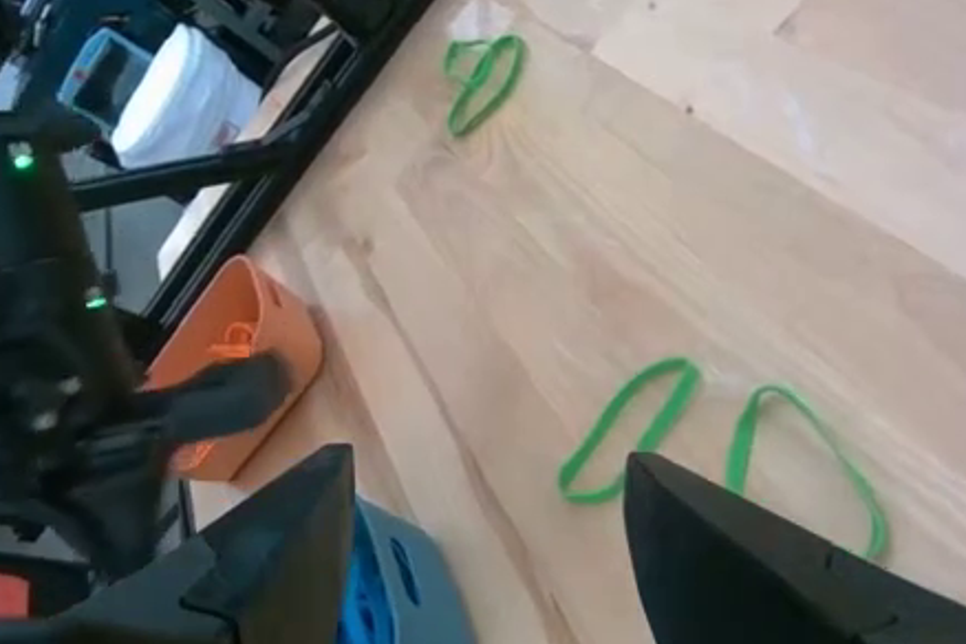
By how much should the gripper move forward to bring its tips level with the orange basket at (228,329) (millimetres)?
Approximately 400 mm.
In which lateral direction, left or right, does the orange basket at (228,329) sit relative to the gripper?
Left.
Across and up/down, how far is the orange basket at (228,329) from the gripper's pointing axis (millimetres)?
157 mm to the left / 112 mm down.
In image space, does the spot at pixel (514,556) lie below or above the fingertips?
Below.
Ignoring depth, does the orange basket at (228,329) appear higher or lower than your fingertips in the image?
Higher.
